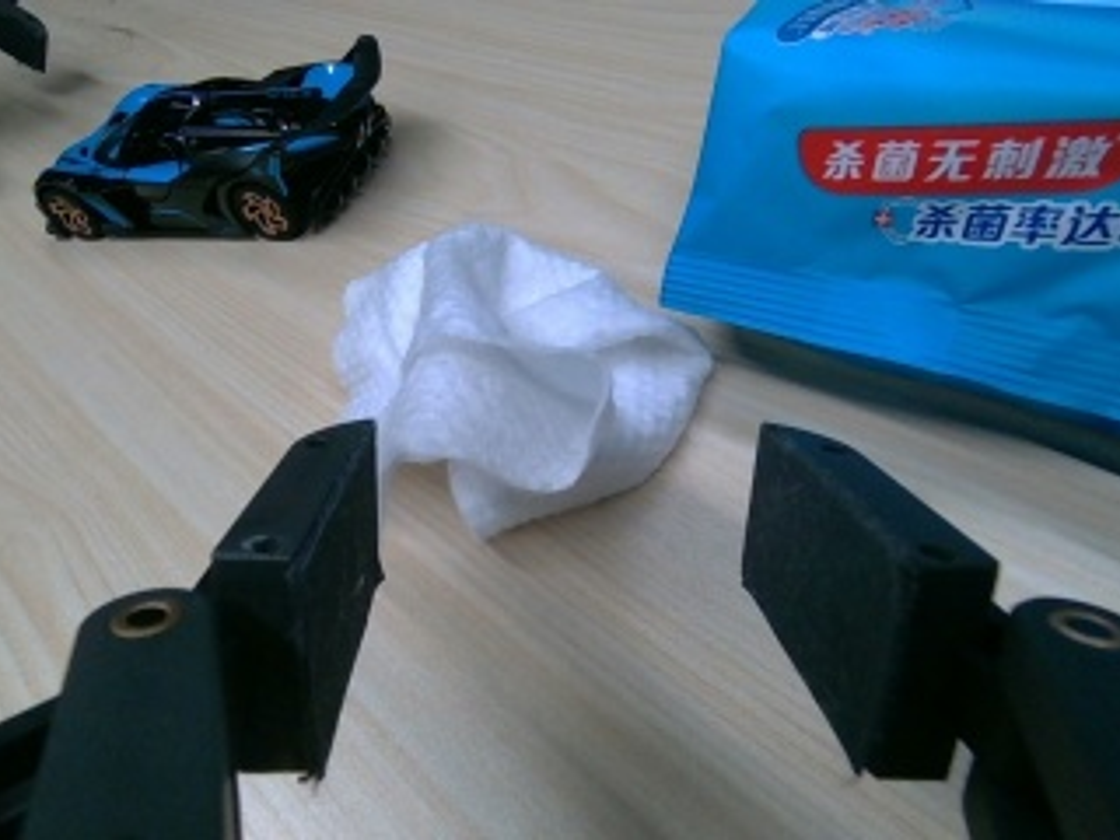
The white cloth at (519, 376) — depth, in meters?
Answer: Roughly 0.126 meters
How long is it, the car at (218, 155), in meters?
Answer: Roughly 0.133 meters
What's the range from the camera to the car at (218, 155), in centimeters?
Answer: Roughly 23.9 centimeters
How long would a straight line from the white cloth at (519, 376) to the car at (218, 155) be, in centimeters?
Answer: Roughly 16.3 centimeters
